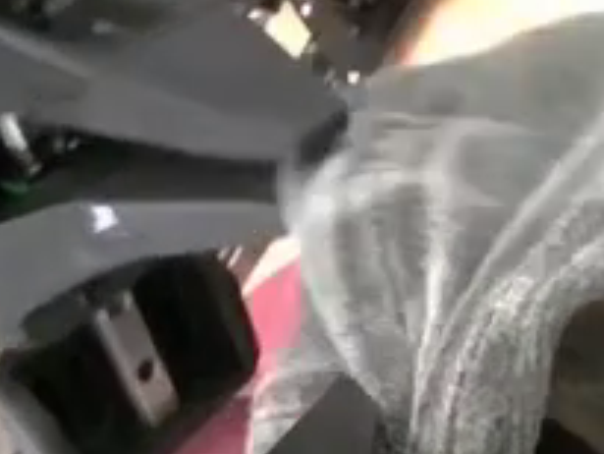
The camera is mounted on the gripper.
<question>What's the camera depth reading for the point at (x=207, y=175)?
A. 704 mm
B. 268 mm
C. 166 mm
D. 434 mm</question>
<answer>C.</answer>
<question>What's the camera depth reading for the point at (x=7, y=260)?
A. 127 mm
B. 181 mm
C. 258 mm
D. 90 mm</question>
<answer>B.</answer>
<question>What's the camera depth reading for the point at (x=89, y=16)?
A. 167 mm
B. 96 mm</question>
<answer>A.</answer>
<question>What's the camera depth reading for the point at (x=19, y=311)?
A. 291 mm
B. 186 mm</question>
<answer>B.</answer>
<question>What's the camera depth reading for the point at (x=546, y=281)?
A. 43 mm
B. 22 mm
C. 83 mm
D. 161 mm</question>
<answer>C.</answer>
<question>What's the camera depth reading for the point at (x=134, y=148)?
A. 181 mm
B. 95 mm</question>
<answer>A.</answer>
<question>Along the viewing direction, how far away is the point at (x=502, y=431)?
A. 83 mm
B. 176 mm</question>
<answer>A.</answer>
